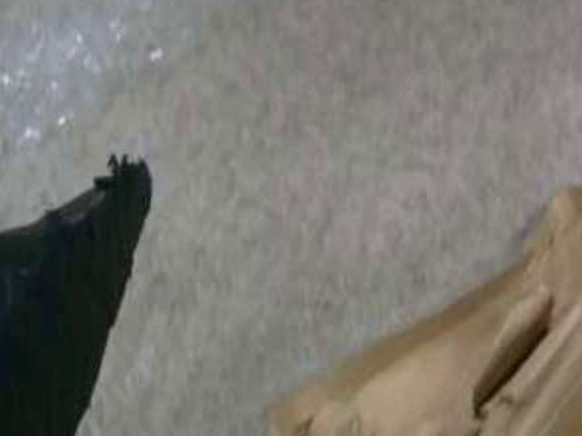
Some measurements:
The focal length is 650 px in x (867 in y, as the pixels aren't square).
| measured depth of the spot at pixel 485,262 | 22.6 cm |
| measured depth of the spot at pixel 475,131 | 25.0 cm |
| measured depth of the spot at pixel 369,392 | 19.0 cm |
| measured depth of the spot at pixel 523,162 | 24.2 cm |
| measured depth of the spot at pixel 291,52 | 27.3 cm |
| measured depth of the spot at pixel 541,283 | 19.6 cm |
